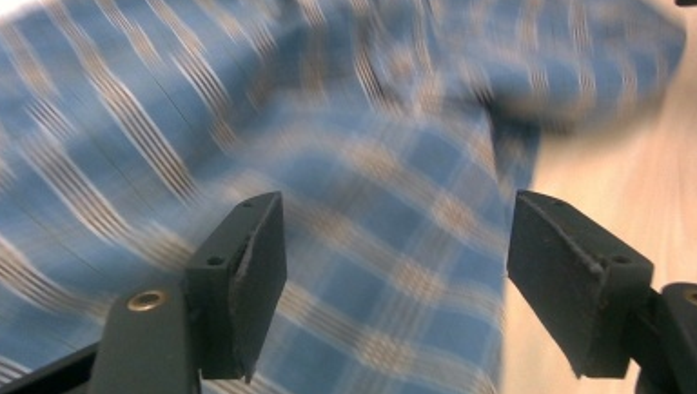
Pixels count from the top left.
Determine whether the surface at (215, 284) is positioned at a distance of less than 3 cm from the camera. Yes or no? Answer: no
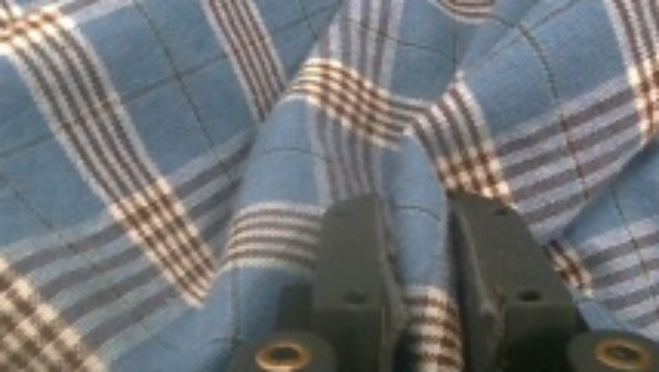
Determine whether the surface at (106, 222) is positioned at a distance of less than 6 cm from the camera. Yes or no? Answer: no
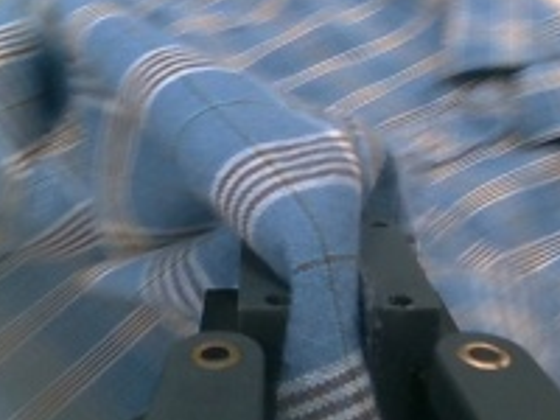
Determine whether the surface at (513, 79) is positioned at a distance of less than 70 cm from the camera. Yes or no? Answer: yes
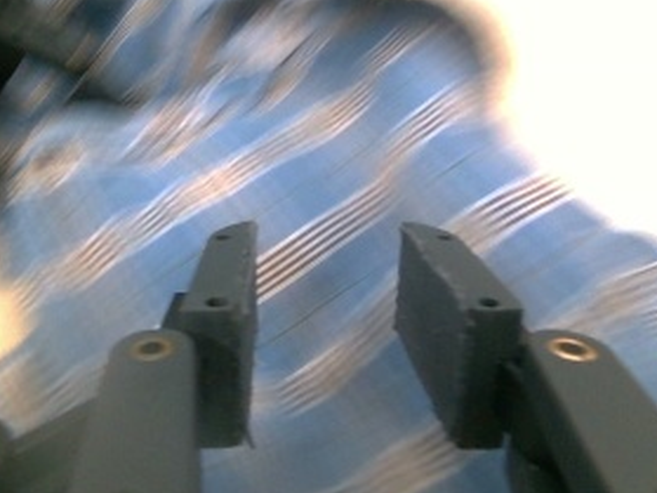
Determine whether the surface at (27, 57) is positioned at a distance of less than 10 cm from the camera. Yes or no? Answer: no
